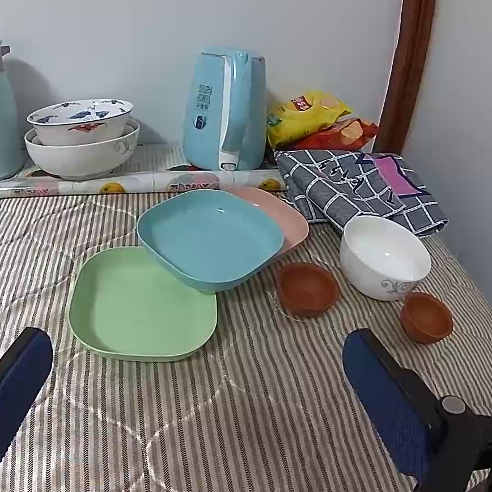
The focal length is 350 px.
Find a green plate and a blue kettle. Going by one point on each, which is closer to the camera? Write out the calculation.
Green plate: at (130, 309), depth ~ 35.2 cm
Blue kettle: at (224, 135), depth ~ 53.1 cm
Depths: 35.2 < 53.1
Answer: green plate
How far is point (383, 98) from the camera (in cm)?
71.4
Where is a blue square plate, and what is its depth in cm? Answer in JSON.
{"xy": [208, 237], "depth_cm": 40.0}
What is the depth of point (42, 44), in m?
0.53
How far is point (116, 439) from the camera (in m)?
0.24
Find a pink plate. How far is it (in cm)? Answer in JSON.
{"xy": [293, 224], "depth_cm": 46.6}
